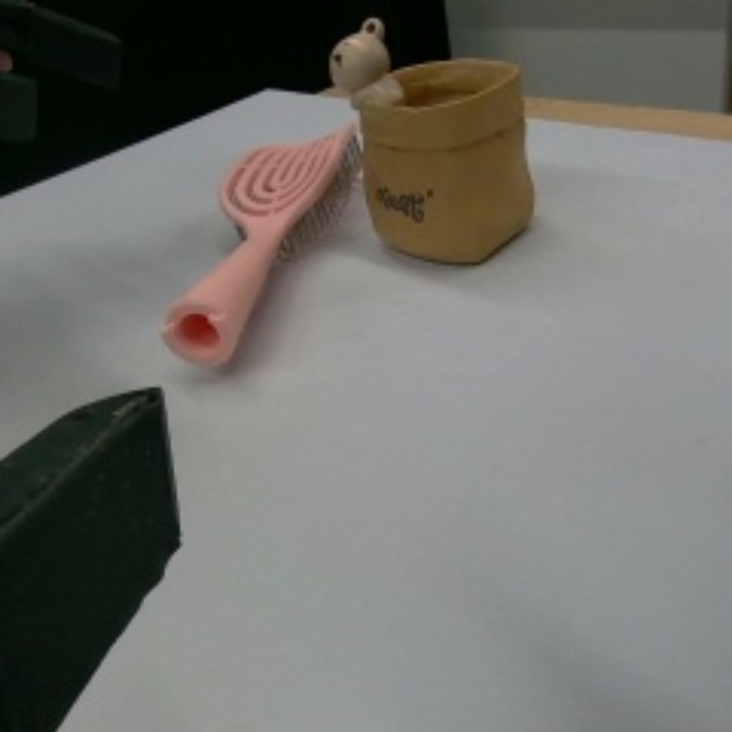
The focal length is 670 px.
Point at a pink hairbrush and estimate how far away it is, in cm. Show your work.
Location: (285, 190)
Edges: (220, 205), (290, 258)
Size in pixels = sqrt((290 - 220)**2 + (258 - 205)**2) = 88 px
Physical size ~ 5.0 cm
Distance = focal length * physical size / size in pixels = 670 * 5.0 / 88 = 38.1 cm
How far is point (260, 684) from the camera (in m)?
0.166
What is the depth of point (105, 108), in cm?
132.4
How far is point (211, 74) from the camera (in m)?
1.459
